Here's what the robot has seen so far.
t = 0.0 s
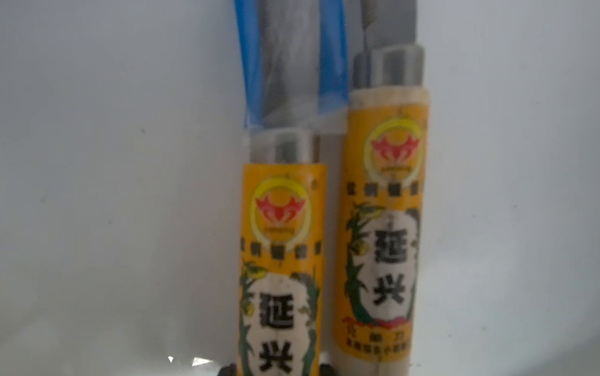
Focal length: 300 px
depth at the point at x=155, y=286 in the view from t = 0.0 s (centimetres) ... 8.8
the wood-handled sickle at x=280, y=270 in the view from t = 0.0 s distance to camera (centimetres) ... 6.4
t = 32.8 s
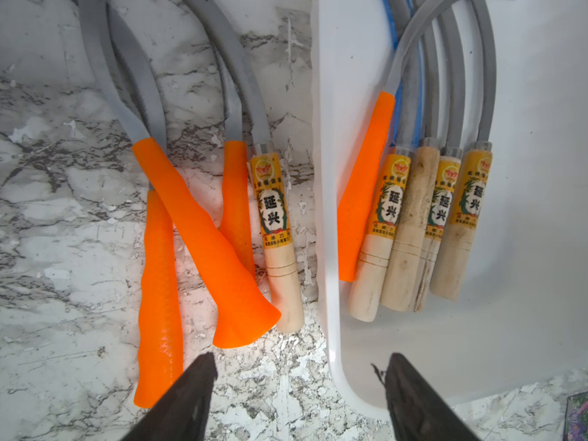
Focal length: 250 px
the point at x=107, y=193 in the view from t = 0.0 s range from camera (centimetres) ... 7.8
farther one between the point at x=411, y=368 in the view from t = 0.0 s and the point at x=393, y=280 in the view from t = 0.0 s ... point at x=411, y=368 in the view from t = 0.0 s
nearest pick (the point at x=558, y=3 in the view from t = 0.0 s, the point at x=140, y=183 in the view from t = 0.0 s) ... point at x=140, y=183 in the view from t = 0.0 s
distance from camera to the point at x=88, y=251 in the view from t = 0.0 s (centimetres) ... 7.9
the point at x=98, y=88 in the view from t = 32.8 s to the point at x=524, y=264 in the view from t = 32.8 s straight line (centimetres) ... 38.5
